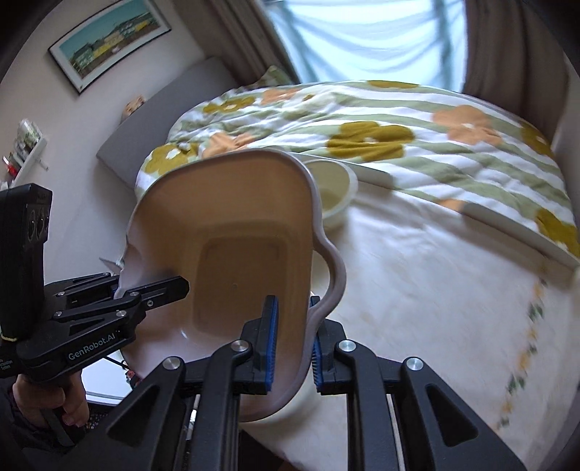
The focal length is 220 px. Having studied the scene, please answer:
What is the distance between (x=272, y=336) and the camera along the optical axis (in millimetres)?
84

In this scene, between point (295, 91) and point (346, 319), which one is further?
point (295, 91)

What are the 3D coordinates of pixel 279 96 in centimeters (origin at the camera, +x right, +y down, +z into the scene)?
(-6.4, -81.6, 100.8)

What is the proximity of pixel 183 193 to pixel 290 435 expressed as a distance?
268 mm

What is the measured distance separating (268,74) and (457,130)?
4.152 ft

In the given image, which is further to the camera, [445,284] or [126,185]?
[126,185]

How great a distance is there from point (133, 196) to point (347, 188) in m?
1.357

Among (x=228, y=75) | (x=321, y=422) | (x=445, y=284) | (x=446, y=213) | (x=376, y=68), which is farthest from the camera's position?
(x=228, y=75)

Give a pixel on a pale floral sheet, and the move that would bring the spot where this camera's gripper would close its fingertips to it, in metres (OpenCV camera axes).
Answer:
(435,289), offset (0.166, 0.013, 0.087)

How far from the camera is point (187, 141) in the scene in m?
0.954

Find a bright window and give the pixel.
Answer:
(362,32)

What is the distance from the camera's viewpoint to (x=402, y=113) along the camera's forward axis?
648 millimetres

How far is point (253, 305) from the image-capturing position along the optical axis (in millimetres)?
160

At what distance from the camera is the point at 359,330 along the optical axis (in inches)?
8.93

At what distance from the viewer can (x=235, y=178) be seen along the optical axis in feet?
0.445

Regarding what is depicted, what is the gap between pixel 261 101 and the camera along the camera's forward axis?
1.019 m

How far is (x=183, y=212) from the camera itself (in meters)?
0.164

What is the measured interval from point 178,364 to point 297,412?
20.0 cm

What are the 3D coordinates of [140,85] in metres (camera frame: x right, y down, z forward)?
(-0.925, -0.994, 0.855)
